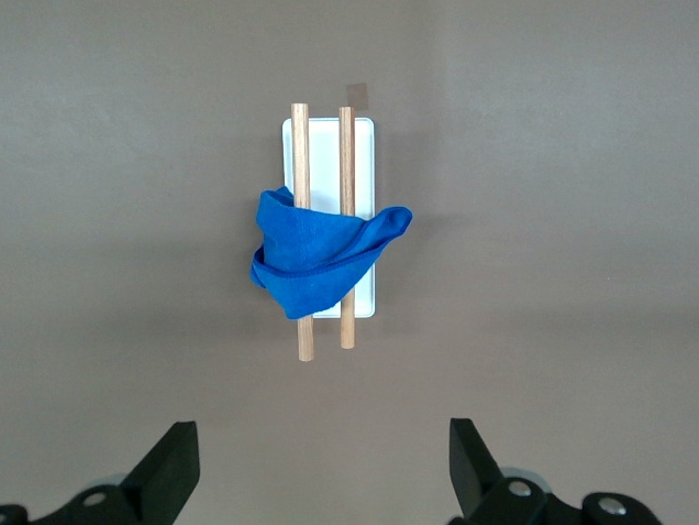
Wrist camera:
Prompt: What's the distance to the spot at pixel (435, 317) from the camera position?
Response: ~54.7 centimetres.

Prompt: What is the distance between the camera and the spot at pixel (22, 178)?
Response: ~51.6 centimetres.

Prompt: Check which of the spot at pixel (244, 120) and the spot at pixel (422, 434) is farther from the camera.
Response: The spot at pixel (422, 434).

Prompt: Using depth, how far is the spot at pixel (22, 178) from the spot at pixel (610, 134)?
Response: ~70.8 centimetres.

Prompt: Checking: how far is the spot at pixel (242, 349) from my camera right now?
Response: ~55.8 centimetres.

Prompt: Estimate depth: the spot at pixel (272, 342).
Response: ~55.7 centimetres.

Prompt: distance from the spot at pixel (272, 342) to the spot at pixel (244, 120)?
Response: ~27.8 centimetres.

